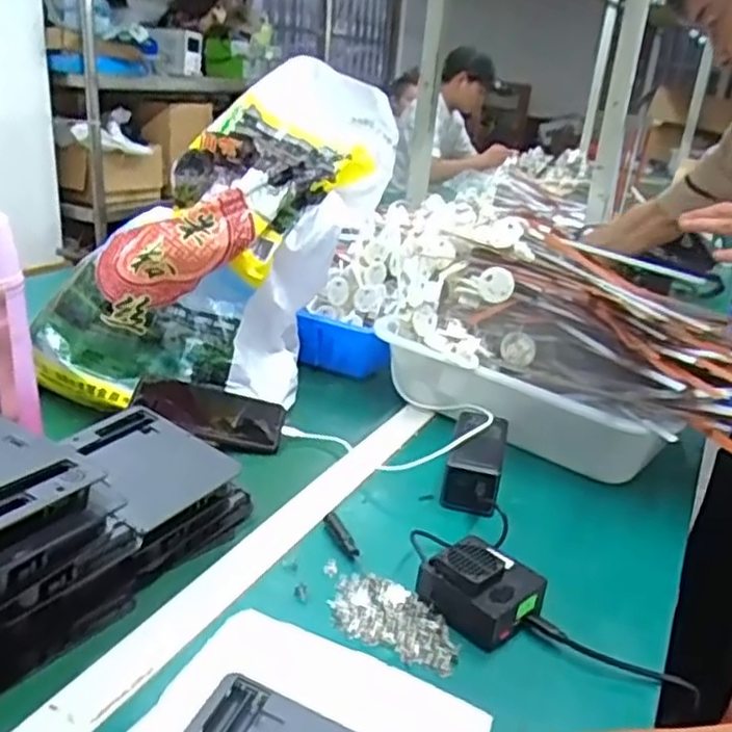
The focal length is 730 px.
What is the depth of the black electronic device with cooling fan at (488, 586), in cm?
56.9
